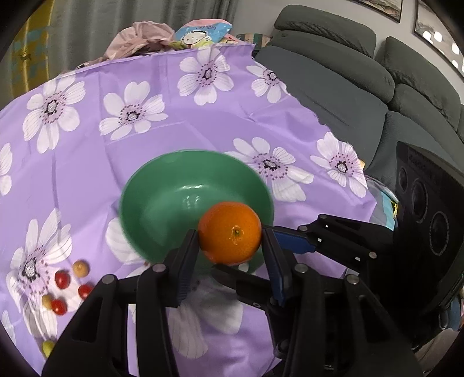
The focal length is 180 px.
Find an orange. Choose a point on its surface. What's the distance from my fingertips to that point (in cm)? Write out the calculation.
Where the fingertips would meet: at (232, 235), depth ≈ 13.1 cm
Orange: at (229, 228), depth ≈ 10.5 cm
Forward = object depth - fingertip depth = 10.5 - 13.1 = -2.6 cm
Right of the fingertips ≈ -0.2 cm
Down from the fingertips ≈ -1.2 cm
Total distance = sqrt(forward^2 + right^2 + down^2) = sqrt((-2.6)^2 + (-0.2)^2 + (-1.2)^2) = 2.9 cm
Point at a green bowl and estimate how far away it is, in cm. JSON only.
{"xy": [166, 197], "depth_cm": 29.2}
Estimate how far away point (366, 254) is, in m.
0.094
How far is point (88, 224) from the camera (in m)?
0.209
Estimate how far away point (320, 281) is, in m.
0.065
